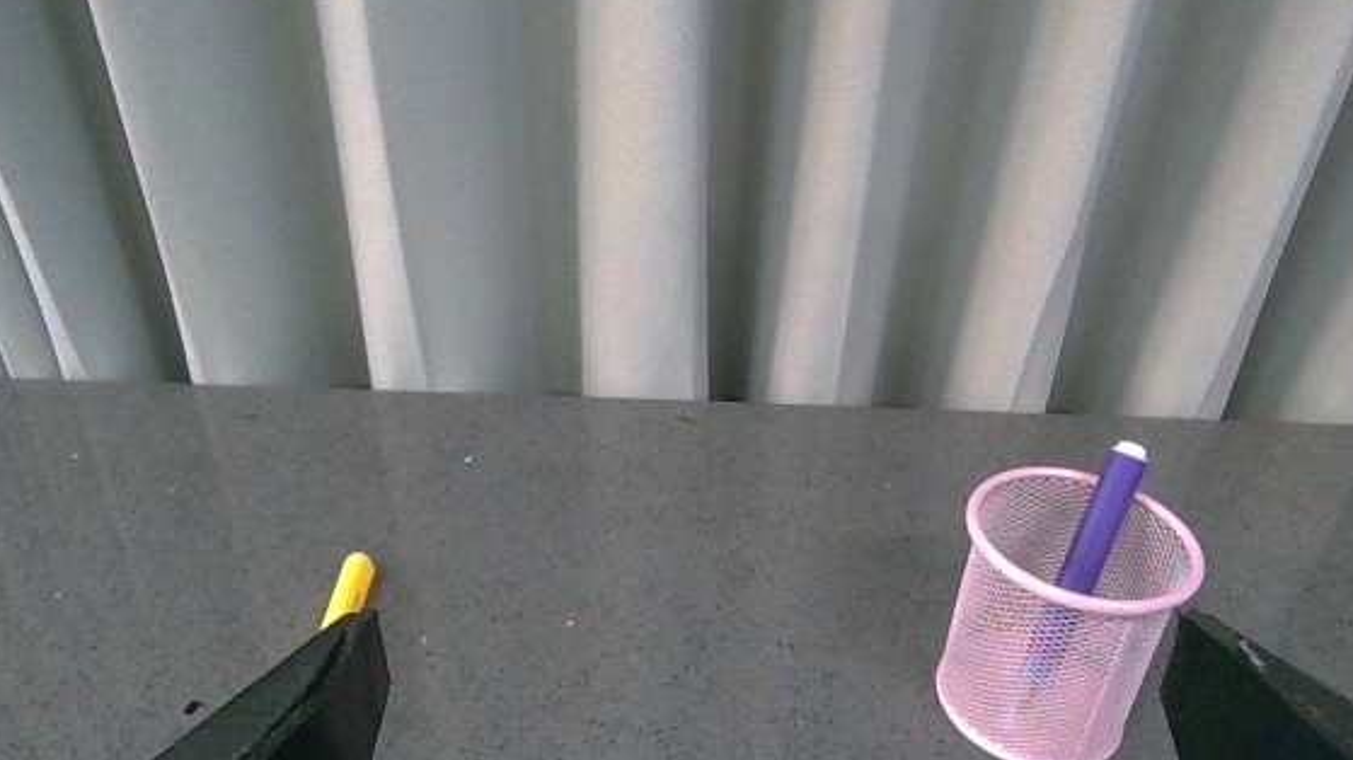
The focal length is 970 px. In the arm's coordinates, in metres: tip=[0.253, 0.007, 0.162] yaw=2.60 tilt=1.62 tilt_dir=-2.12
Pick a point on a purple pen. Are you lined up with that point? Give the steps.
Purple pen: at (1121, 475)
Spot straight below the gripper: below the image
Error right in the image ≈ 0.178 m
Error up in the image ≈ 0.266 m
Image right, in the arm's axes = (cos(yaw), sin(yaw)) = (cos(2.60), sin(2.60)) = (-0.857, 0.516)
Image up, in the arm's axes = (-sin(yaw), cos(yaw)) = (-0.516, -0.857)
Move = error right × image right + error up × image up = 0.178 × (-0.857, 0.516) + 0.266 × (-0.516, -0.857) = (-0.290, -0.136) m
New position = tip + move = (0.253, 0.007) + (-0.290, -0.136) = (-0.037, -0.129) m
Length of the move = √((-0.290)² + (-0.136)²) = 0.320 m
Lined up (within 0.02 m)? 0.320 ≥ 0.02, so no
